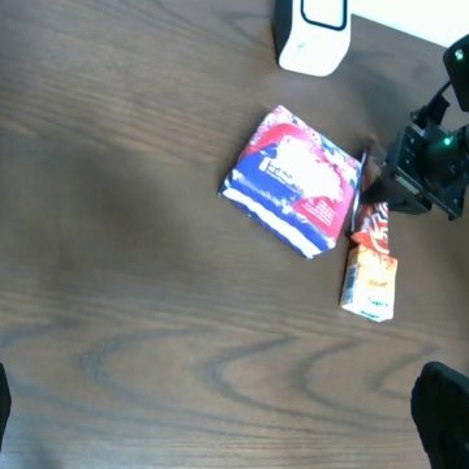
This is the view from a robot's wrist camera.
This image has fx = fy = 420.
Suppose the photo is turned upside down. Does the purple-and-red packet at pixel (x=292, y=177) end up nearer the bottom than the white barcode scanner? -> no
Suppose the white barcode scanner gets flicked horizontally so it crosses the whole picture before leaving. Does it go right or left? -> left
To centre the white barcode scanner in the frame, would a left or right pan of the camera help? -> right
